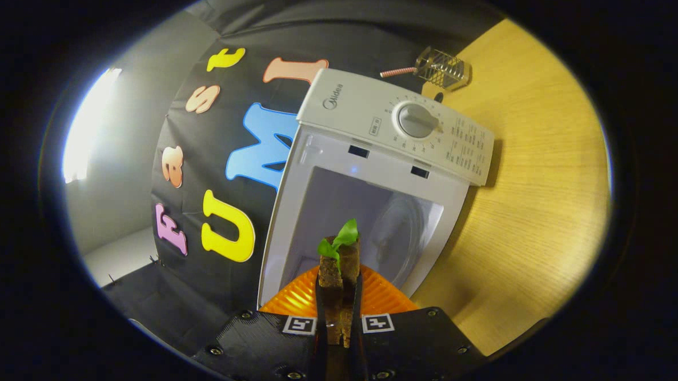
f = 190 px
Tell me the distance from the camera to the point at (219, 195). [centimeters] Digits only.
65.4
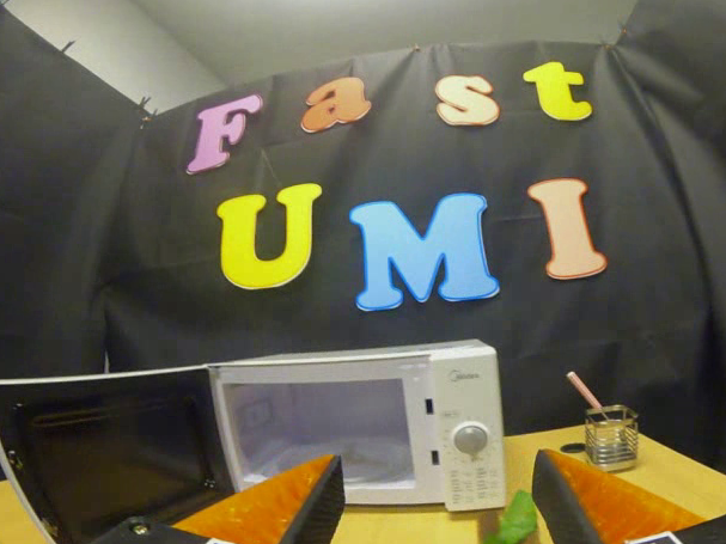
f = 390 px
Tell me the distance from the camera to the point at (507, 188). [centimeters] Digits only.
90.6
